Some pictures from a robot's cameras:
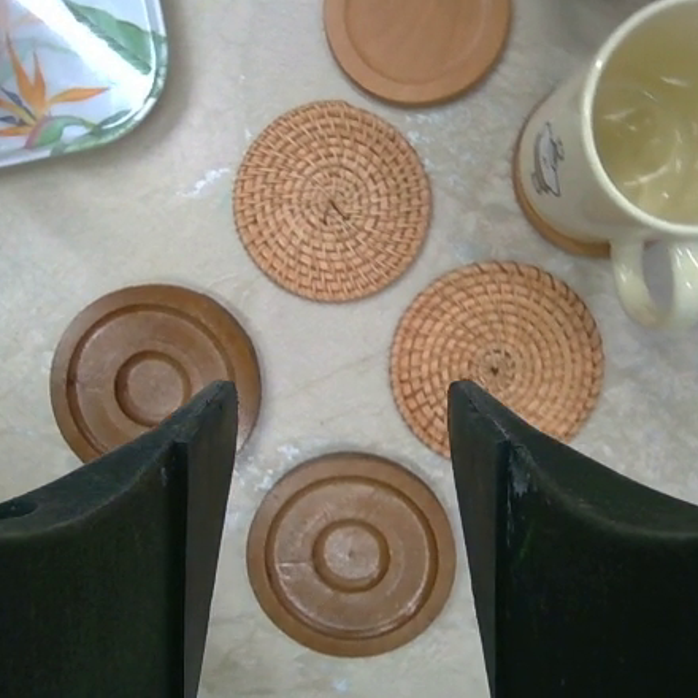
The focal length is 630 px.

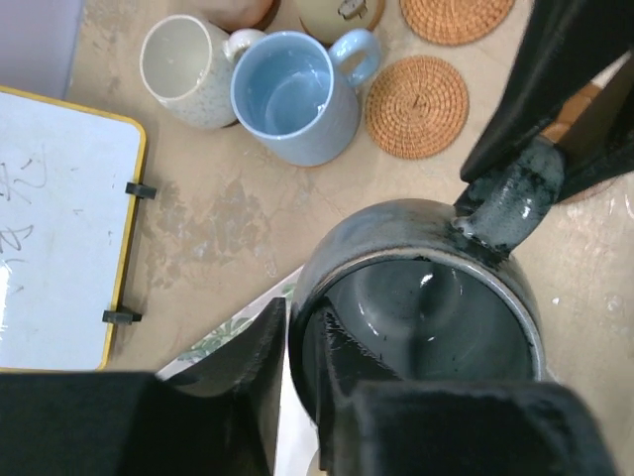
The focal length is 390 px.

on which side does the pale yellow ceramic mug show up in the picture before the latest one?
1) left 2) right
2)

